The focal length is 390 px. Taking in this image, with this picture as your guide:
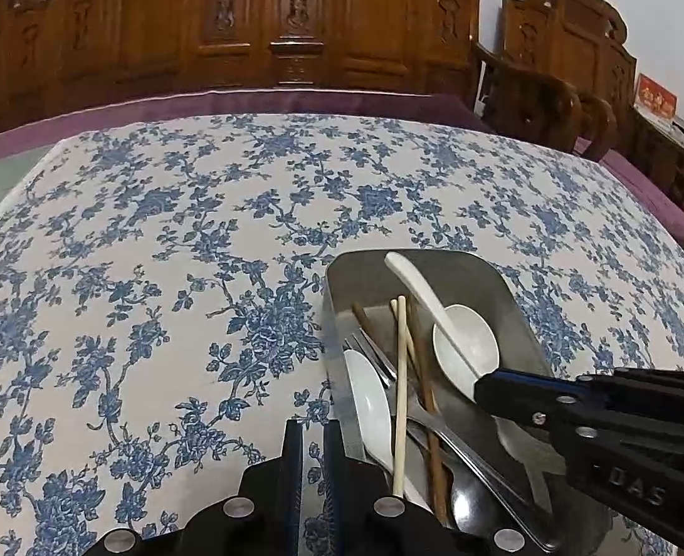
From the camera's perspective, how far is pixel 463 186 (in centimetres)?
46.5

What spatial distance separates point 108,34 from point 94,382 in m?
1.272

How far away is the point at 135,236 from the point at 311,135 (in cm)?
29.4

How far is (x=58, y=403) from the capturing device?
19.5 cm

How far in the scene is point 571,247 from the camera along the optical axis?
1.328ft

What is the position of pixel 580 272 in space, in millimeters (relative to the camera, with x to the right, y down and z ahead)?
(265, -15, 371)

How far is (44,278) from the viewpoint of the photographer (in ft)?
0.902

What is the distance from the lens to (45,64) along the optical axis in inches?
34.86

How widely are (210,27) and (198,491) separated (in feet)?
4.137

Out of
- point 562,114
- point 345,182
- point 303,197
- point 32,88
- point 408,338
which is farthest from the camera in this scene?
point 32,88

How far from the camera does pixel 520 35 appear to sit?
3.614 ft

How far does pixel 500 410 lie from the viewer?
0.508ft

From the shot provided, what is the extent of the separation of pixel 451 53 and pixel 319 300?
3.980 ft

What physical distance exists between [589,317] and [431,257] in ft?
0.642

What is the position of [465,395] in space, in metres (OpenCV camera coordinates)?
(0.079, 0.072, 0.227)

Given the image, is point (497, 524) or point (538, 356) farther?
point (538, 356)

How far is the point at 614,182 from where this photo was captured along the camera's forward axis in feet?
2.123

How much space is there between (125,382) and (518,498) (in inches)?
10.02

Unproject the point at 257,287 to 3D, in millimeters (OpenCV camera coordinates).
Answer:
(-65, 7, 293)

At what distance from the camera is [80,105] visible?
0.992 metres

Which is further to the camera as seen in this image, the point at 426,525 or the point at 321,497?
the point at 321,497

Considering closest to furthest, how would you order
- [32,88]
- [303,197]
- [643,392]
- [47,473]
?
[643,392] → [47,473] → [303,197] → [32,88]

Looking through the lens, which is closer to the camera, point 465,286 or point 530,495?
point 530,495
